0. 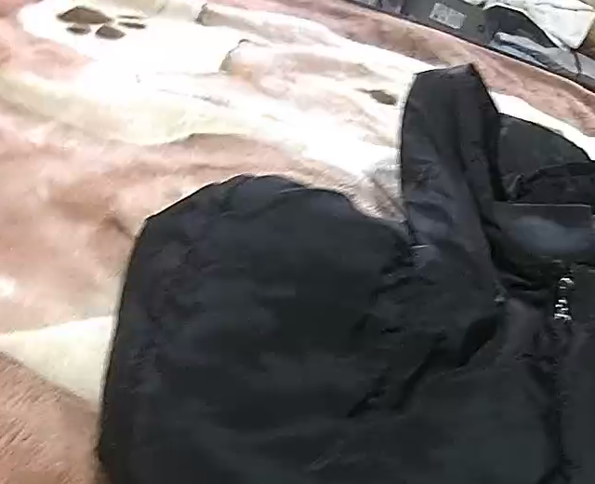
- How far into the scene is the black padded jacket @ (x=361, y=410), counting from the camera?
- About 219 mm.
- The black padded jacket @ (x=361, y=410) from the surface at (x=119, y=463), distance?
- About 97 mm.
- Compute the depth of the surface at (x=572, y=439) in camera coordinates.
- About 228 mm.
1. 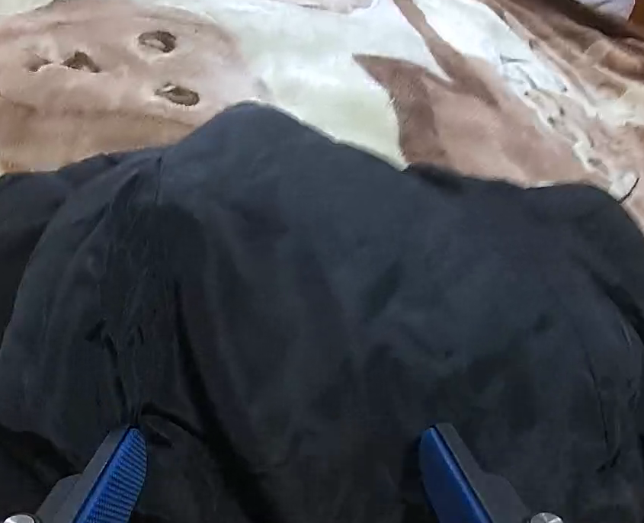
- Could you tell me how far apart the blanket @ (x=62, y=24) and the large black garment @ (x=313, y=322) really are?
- About 362 mm.
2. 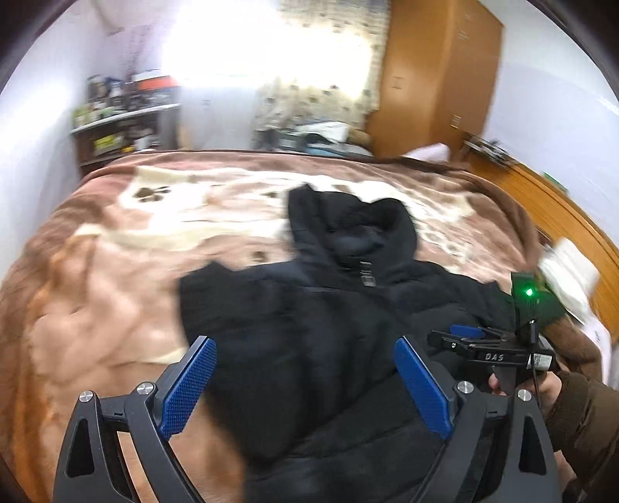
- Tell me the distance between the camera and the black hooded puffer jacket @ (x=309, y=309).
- About 276 mm.
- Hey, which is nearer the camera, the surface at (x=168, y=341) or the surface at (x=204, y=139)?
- The surface at (x=168, y=341).
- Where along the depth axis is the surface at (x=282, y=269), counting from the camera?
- About 365 mm.
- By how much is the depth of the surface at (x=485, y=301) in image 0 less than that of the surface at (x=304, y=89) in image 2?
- 1139 mm.
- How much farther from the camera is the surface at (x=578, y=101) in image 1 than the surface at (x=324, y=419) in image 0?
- 491 mm.
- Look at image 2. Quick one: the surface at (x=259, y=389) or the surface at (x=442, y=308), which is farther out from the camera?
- The surface at (x=442, y=308).
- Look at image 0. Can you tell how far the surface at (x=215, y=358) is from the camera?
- About 219 mm.
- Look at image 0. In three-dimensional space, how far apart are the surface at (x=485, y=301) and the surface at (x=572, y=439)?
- About 77 mm.
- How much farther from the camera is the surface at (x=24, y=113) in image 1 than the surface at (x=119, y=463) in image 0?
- 51 mm.
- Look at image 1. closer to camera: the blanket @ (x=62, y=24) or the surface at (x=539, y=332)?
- The surface at (x=539, y=332).
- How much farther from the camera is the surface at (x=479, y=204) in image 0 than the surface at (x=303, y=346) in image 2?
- 138 mm.
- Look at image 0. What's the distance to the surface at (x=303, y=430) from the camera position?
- About 207 mm.
